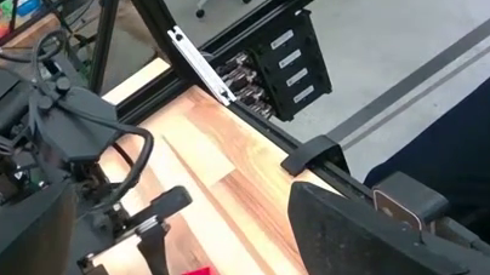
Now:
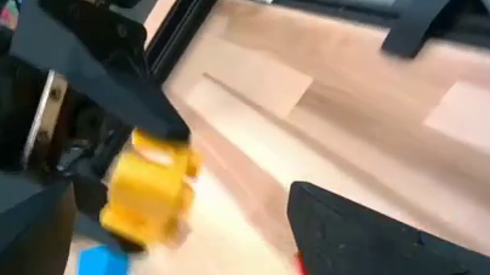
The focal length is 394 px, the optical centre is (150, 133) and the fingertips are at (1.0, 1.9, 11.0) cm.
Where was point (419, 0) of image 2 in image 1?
[310, 143]
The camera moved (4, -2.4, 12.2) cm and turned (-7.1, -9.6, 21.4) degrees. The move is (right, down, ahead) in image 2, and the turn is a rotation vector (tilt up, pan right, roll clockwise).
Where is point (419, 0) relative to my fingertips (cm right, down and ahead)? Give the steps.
In image 1: (310, 143)
Lens distortion: small
With the camera's turn undone = (310, 143) rotated by (7.1, 9.6, -21.4) degrees = (377, 15)
Disparity in x = 377 - 419 = -42 px
Pixels from centre = 377 - 150 = 227 px
Depth = (focal length × move right - pixels from centre × move ahead) / disparity = (394 × 4 - 227 × 12.2) / (-42) = (1576 - 2769.4) / (-42) = -1193.4 / (-42) = 28.4 cm
Right of the camera ≈ 19.7 cm
Down from the camera ≈ -9.7 cm
From the fingertips = (right, down, depth) - fingertips = (19.7, -9.7, 28.4) - (1.0, 1.9, 11.0) = (18.7, -11.6, 17.4) cm
Between the fingers? no
